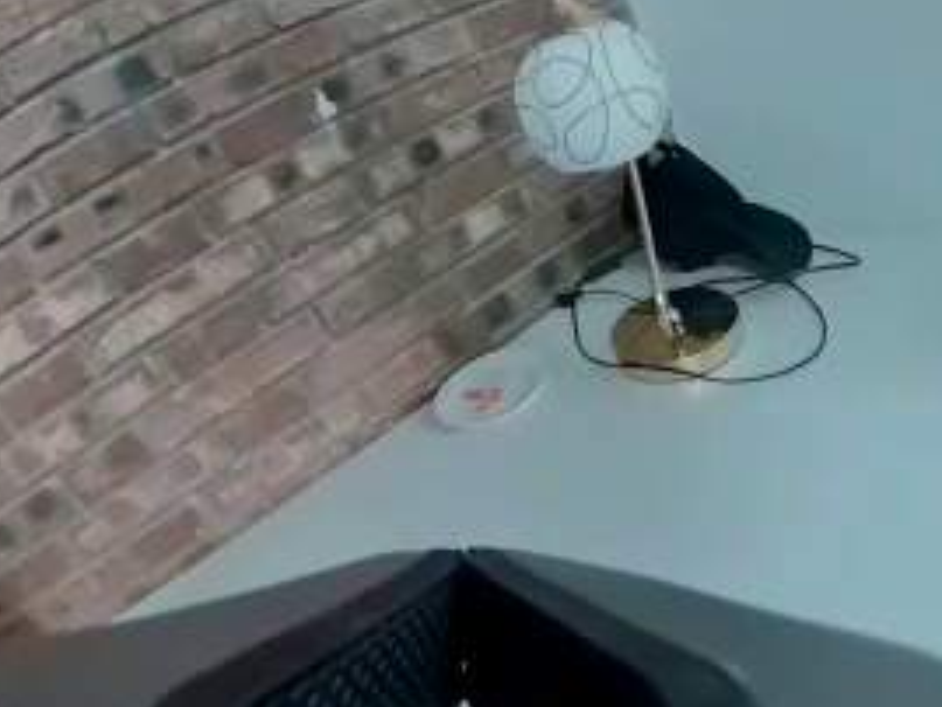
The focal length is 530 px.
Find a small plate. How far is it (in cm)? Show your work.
Pixel: (499, 386)
Endpoints: (435, 417), (542, 364)
Span in pixels = √((542 − 435)² + (417 − 364)²) = 119 px
True span ≈ 14.9 cm
Depth = focal length × true span / span in pixels = 530 × 14.9 / 119 = 66.4 cm
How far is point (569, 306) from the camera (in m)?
0.77
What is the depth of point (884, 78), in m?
0.52
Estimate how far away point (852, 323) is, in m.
0.47
